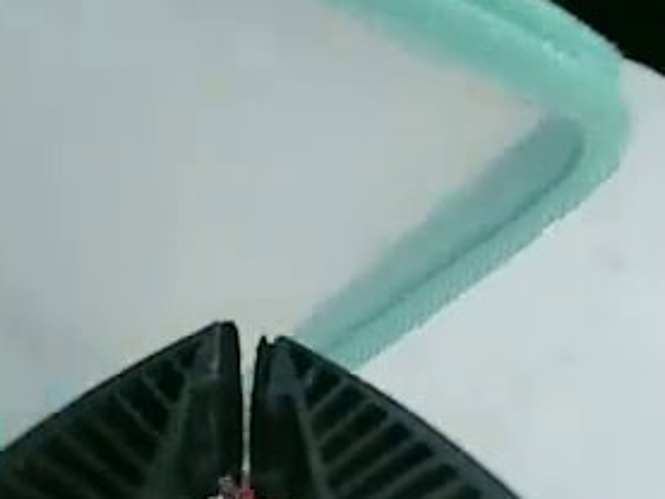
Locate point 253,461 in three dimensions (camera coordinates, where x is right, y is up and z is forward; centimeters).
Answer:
(-0.9, -2.5, 13.0)

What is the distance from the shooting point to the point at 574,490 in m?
0.415

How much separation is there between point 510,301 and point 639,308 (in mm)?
57

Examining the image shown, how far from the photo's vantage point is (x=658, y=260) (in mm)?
490

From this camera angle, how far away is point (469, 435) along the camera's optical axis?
16.61 inches

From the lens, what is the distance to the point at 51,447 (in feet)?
0.355

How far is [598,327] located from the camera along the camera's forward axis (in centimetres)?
46.3

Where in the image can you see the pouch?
(205, 87)

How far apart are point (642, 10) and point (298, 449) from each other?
0.721 metres

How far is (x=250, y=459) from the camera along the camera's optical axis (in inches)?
5.13

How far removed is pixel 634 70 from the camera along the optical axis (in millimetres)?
568

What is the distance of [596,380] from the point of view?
44.6 cm

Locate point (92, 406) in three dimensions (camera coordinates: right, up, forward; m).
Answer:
(-0.026, -0.017, 0.117)

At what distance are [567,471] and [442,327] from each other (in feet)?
0.243
